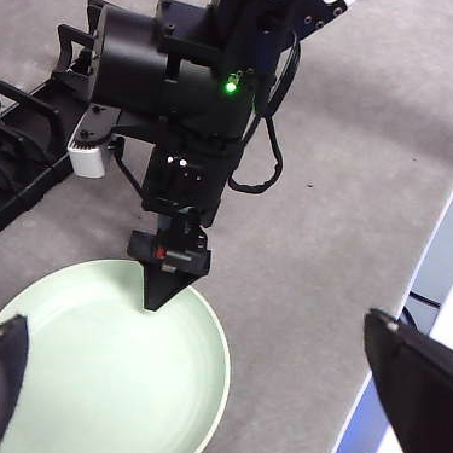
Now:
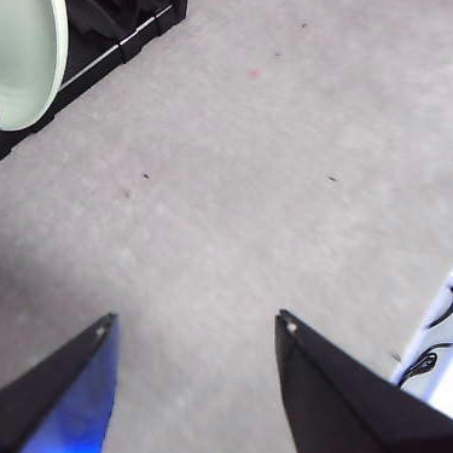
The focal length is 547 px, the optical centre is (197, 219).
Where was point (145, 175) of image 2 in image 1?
hidden
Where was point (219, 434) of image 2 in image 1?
[238, 392]
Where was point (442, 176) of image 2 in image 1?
[404, 173]
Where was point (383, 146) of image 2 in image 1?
[350, 156]
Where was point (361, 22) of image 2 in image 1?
[318, 68]
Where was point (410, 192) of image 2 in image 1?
[378, 188]
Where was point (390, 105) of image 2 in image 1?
[351, 125]
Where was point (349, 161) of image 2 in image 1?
[322, 171]
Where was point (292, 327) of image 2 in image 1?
on the gripper
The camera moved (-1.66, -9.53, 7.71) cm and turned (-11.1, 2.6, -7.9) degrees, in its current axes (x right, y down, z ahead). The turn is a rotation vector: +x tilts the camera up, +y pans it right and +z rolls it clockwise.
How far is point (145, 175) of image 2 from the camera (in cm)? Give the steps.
Match in image 1: hidden, so can't triangulate
Depth by eye: about 46.9 cm
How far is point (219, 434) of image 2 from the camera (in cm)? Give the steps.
Match in image 1: (238, 392)
Lens distortion: small
Without the rotation = (238, 392) rotated by (11.1, -2.6, 7.9) degrees = (196, 283)
Parallax in y = 283 - 434 = -151 px
Pixels from centre = 283 - 219 = 64 px
Depth = (focal length * move down - pixels from centre * move ahead) / parallax = (547 * (-9.53) - 64 * 7.71) / (-151) = (-5212.91 - 493.44) / (-151) = -5706.35 / (-151) = 37.8 cm
